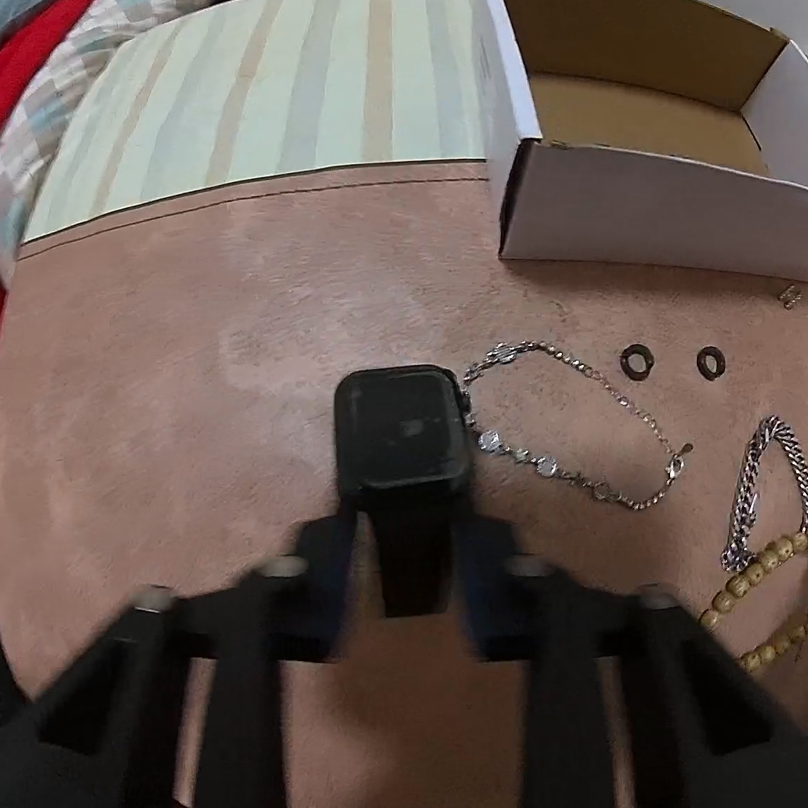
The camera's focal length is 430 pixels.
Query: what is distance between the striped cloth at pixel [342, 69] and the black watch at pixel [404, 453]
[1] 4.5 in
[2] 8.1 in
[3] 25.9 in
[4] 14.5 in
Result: 2
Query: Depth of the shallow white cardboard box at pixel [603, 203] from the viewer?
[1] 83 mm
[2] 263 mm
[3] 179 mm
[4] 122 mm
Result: 4
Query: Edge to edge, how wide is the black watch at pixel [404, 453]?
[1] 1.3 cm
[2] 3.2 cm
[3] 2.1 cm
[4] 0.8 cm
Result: 2
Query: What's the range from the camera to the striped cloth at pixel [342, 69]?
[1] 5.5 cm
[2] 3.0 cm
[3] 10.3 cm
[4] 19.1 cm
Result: 4
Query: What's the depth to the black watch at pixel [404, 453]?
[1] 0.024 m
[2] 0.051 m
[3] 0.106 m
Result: 3
